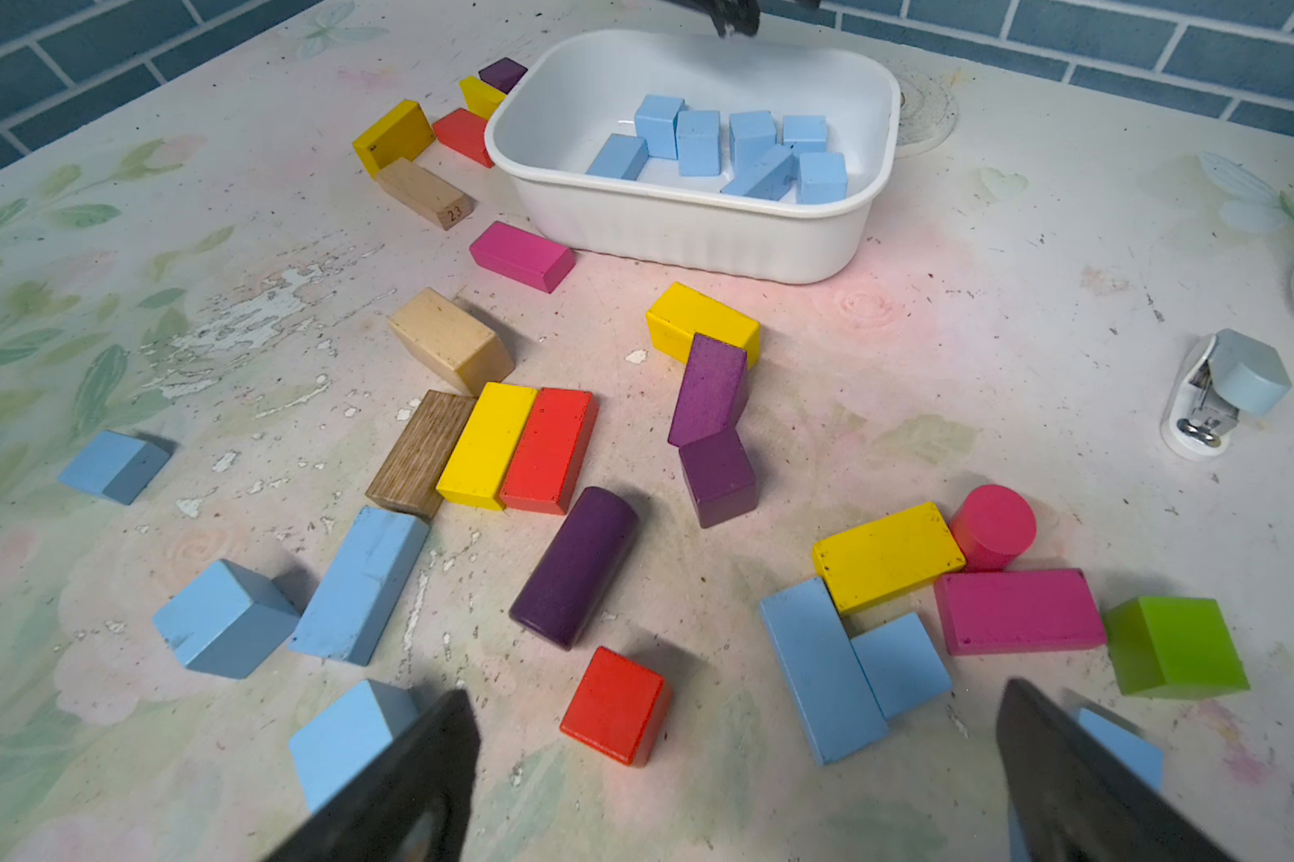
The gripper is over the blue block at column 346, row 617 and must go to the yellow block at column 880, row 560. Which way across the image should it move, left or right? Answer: right
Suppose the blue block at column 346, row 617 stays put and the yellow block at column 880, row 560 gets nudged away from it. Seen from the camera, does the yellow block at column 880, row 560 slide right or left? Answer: right
